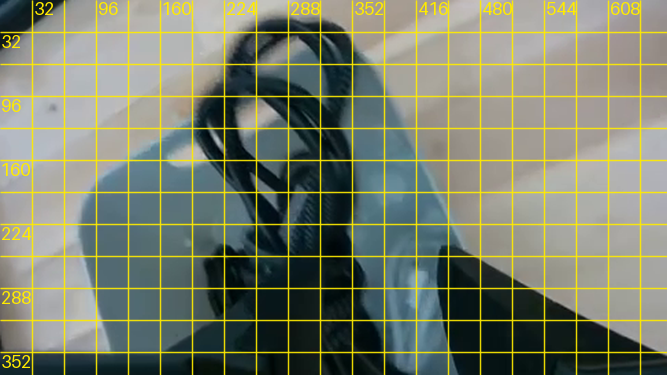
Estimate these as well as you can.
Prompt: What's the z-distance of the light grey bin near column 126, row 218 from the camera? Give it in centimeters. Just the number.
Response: 19.6

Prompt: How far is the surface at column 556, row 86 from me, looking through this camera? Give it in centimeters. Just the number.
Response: 20.3

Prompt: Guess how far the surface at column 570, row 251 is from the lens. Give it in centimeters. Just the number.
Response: 19.4

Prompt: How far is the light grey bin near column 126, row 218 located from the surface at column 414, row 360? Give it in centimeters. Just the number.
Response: 14.7

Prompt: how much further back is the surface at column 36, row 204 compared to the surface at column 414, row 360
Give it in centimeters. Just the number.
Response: 10.2

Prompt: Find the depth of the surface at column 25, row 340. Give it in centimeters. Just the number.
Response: 30.0

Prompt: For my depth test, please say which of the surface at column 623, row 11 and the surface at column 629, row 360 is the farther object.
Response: surface at column 623, row 11

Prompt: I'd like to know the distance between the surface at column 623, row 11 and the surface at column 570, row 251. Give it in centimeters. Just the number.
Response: 11.0

